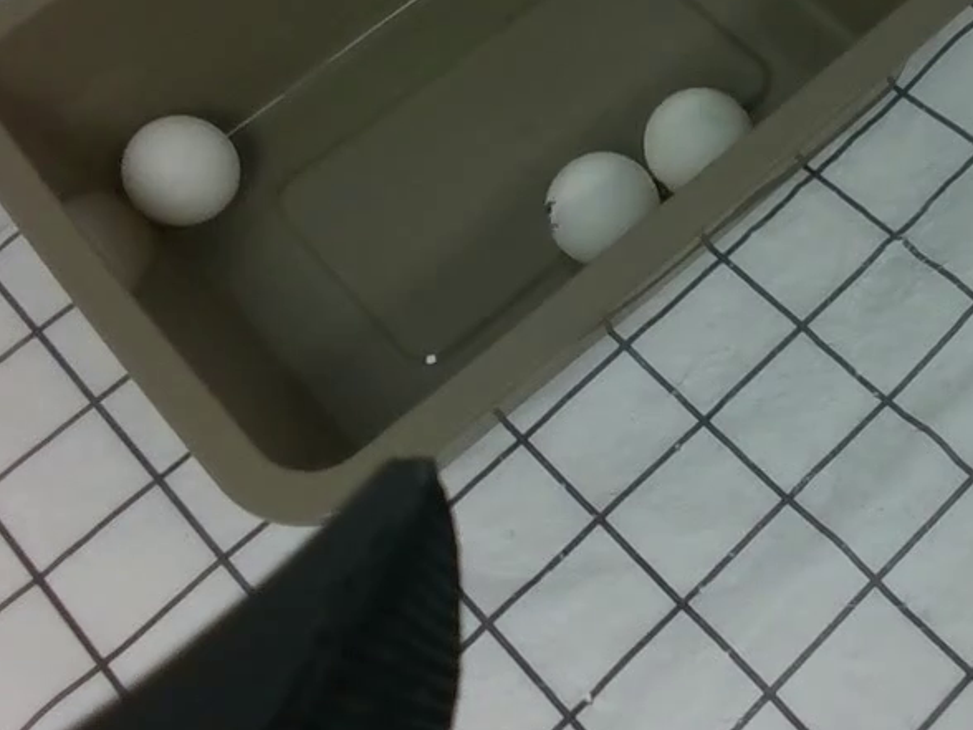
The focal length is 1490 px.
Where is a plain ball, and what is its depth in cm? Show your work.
Position in the image: (182, 156)
Edges: (180, 116), (180, 225)
Size in pixels = 225 - 116 = 109 px
Real size: about 4.0 cm
Distance = focal length * real size / size in pixels = 1490 * 4.0 / 109 = 54.7 cm
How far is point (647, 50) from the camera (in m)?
0.59
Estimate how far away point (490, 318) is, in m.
0.53
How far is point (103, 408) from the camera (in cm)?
52.7
